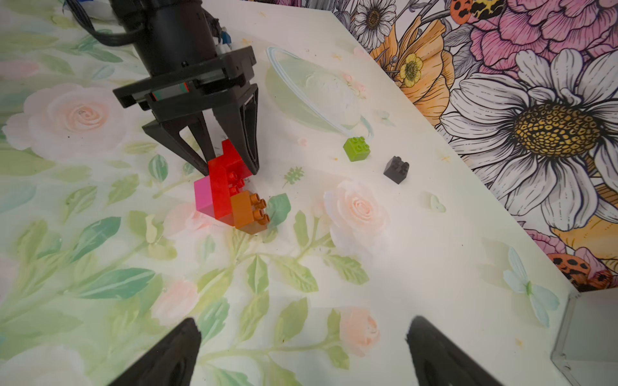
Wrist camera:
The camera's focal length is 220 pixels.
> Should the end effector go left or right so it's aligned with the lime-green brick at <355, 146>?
That's right.
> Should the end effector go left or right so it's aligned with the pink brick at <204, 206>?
That's left.
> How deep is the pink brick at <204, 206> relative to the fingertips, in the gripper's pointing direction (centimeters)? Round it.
I'd say 12 centimeters.
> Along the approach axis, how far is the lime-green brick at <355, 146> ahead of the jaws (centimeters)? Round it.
It's 29 centimeters.
